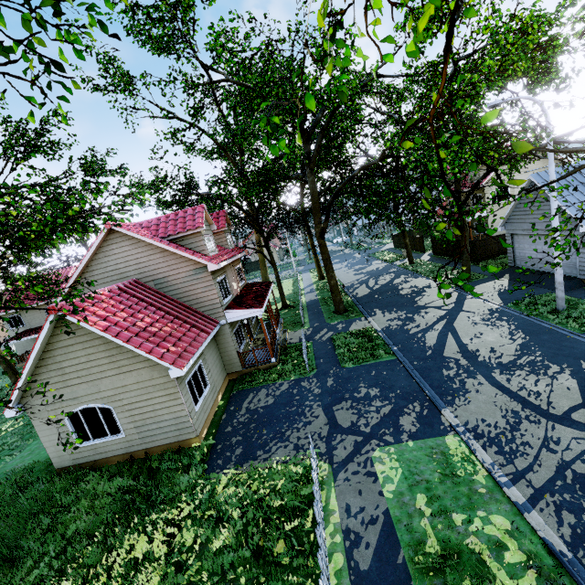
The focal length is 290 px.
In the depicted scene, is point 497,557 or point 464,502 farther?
point 464,502

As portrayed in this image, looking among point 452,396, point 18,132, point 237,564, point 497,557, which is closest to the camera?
point 497,557

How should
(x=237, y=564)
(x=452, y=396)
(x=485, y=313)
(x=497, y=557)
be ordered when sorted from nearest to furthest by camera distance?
1. (x=497, y=557)
2. (x=237, y=564)
3. (x=452, y=396)
4. (x=485, y=313)

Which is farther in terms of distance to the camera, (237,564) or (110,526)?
(110,526)

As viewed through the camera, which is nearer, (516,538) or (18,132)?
(516,538)

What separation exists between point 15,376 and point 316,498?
28.9 m

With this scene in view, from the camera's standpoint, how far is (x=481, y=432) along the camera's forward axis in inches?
350

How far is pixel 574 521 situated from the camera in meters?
6.14

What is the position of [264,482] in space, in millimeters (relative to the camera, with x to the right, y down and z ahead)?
(-835, 5679, 8758)

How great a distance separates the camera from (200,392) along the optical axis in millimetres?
12625

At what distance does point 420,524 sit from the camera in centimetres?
678

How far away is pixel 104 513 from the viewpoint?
30.7 ft

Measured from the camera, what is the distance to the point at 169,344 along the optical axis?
1142cm

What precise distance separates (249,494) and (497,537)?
599cm

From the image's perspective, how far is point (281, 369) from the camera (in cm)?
1577

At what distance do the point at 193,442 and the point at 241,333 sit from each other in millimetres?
7532

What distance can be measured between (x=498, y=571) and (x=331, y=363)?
995 cm

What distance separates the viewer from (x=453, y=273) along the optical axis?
24969 millimetres

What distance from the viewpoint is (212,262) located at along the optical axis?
1462cm

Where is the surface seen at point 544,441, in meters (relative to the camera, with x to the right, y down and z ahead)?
(6.92, 4.11, 8.04)

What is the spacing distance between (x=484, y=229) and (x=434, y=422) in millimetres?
8790

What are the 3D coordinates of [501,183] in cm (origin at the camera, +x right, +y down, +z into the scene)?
(184, -96, 258)

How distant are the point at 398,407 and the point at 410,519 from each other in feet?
13.7
